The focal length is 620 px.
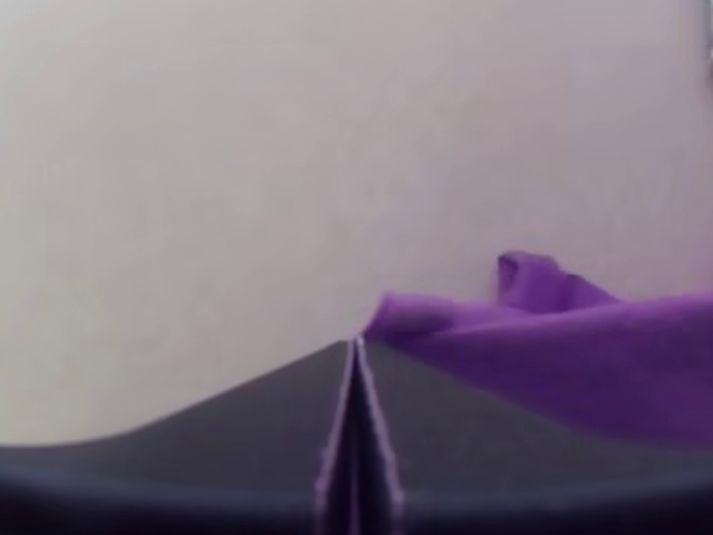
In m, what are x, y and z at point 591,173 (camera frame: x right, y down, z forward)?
(0.122, -0.047, 0.302)

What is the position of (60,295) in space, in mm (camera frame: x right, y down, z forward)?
(-119, 14, 231)

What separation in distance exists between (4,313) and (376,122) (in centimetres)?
18.4

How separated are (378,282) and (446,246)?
0.119 feet

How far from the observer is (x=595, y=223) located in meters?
0.296

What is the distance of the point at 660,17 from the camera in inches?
13.57

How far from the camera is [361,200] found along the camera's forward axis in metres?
0.270

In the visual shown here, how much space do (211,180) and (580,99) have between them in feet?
0.653

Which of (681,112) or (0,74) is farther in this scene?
(681,112)

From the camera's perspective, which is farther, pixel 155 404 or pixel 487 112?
pixel 487 112

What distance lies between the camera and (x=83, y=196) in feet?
0.792

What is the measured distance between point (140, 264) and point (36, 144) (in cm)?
7.3

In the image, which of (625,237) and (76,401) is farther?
(625,237)

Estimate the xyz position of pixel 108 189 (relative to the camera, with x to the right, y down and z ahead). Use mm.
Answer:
(-104, -31, 244)

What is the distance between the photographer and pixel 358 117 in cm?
27.8

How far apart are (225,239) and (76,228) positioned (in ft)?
0.208

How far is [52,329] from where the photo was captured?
22.8 cm

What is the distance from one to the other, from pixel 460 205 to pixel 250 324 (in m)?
0.109

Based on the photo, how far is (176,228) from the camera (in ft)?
0.814

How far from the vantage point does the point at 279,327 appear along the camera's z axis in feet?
0.820

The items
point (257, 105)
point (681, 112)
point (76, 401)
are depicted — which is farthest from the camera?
point (681, 112)

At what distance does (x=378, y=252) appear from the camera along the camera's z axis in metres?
0.266

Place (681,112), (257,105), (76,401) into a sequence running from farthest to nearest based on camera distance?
(681,112) → (257,105) → (76,401)
